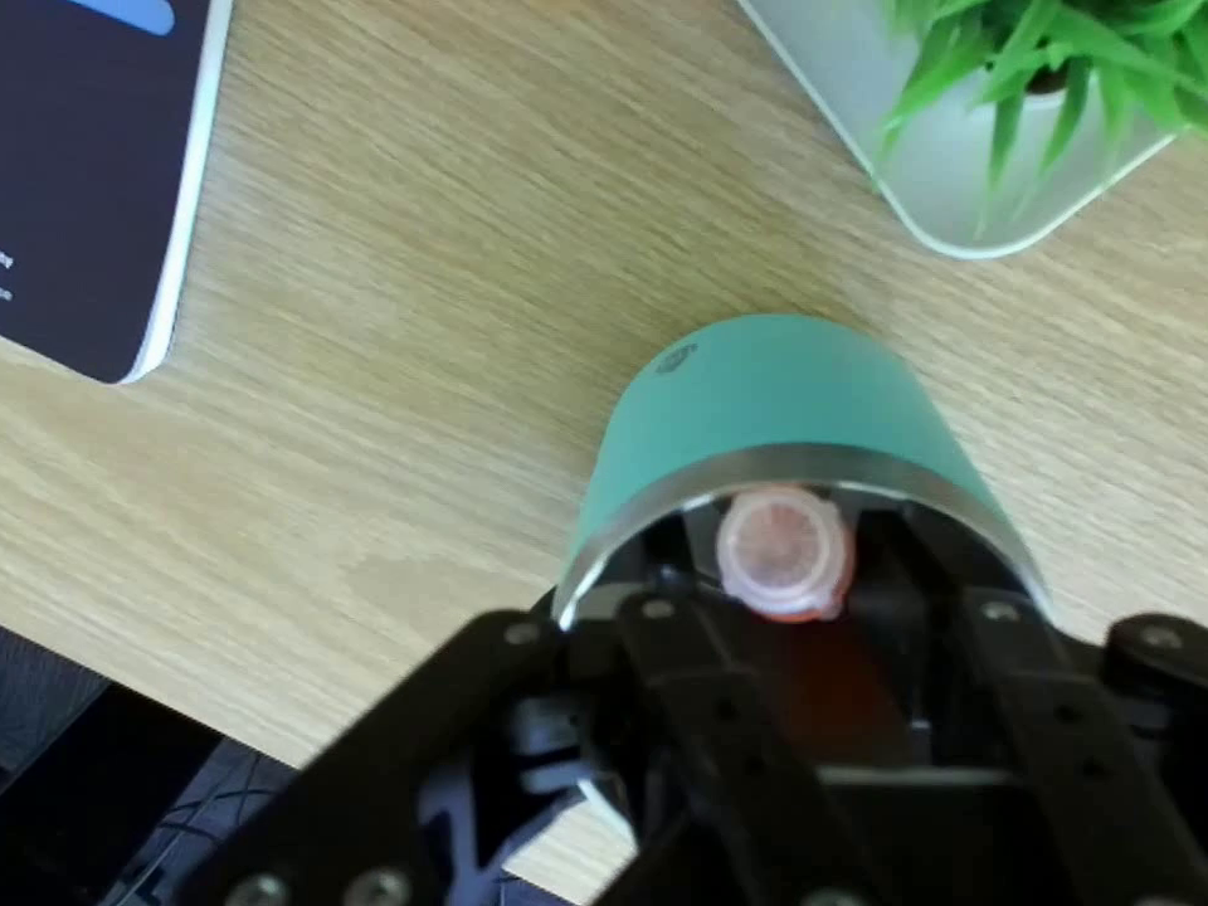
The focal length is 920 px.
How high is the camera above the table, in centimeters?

24.0 cm

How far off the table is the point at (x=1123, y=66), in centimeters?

8.1 cm

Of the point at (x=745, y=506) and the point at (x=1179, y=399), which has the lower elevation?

the point at (x=1179, y=399)

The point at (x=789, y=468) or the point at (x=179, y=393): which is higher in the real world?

the point at (x=789, y=468)

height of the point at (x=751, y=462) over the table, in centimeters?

9.9 cm

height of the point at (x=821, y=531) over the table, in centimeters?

10.5 cm

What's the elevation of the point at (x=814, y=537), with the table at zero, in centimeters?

10.5 cm

